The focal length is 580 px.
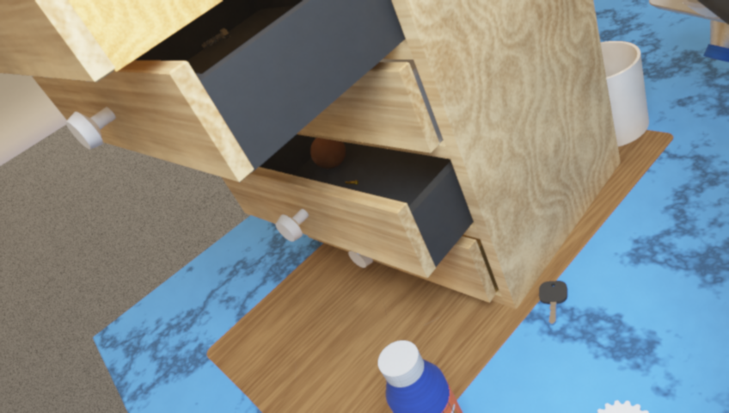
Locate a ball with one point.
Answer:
(327, 152)

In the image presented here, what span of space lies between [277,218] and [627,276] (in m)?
0.35

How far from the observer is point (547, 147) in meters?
0.54

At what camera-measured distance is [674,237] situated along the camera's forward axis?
55.1cm

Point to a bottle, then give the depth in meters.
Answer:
[414, 382], 0.409 meters

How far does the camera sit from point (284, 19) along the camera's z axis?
34.6cm

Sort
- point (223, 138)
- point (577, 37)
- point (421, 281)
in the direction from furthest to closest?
point (421, 281), point (577, 37), point (223, 138)

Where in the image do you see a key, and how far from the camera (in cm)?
(553, 296), 54.7 cm

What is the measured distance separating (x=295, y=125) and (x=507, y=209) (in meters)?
0.23

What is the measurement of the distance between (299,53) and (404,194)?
0.834ft

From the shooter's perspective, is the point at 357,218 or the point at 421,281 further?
the point at 421,281

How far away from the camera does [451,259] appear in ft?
1.80

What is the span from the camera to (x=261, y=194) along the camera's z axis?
604 millimetres

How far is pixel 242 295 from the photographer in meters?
0.74

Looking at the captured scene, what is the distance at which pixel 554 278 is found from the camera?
56.8cm

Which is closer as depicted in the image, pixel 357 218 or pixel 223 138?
pixel 223 138

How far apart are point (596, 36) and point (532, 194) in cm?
17.0

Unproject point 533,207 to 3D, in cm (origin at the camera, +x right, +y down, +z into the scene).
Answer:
(15.8, 0.1, 54.4)

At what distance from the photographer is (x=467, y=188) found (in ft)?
1.57

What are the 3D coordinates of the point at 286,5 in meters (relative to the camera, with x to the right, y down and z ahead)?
(-0.080, -0.206, 0.600)

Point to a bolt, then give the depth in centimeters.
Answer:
[217, 38], 59.0 centimeters
